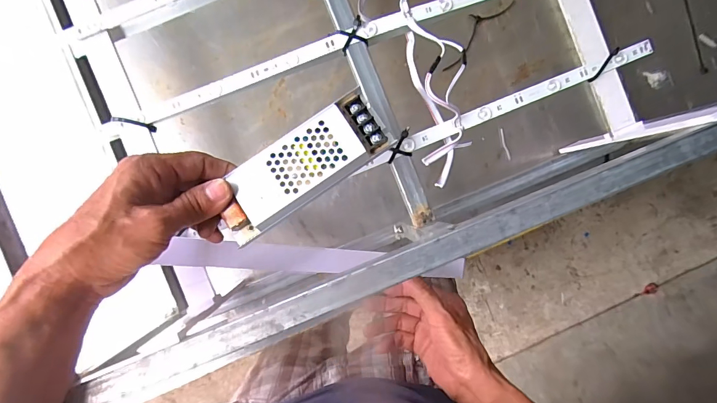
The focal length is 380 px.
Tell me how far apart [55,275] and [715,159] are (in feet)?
5.50

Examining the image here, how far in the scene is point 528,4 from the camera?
0.48m

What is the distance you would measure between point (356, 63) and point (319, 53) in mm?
35

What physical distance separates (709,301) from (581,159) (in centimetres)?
131.3

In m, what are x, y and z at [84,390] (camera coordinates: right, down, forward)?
(-0.185, 0.128, 0.260)

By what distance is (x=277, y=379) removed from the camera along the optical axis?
50.4cm

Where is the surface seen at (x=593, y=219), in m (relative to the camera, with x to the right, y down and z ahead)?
(0.750, 0.056, 1.228)

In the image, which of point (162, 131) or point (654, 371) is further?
point (654, 371)

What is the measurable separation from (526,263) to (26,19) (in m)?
1.28

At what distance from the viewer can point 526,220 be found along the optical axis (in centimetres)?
27.1

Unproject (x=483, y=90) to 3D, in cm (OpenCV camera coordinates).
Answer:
(15.4, -13.6, 47.4)

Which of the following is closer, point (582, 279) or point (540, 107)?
point (540, 107)

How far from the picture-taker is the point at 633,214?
48.84 inches

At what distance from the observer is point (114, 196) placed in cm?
24.1

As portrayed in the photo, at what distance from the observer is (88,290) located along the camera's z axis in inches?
9.50

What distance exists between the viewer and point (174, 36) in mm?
458

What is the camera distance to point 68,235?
22.9 cm

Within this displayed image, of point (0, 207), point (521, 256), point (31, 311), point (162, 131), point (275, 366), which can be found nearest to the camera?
point (31, 311)

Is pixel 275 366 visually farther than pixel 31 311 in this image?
Yes

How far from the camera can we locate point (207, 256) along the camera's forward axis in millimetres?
359

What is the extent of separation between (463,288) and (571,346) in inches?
15.29

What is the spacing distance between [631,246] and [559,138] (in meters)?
1.01

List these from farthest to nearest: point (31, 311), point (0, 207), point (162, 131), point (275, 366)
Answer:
1. point (275, 366)
2. point (162, 131)
3. point (0, 207)
4. point (31, 311)
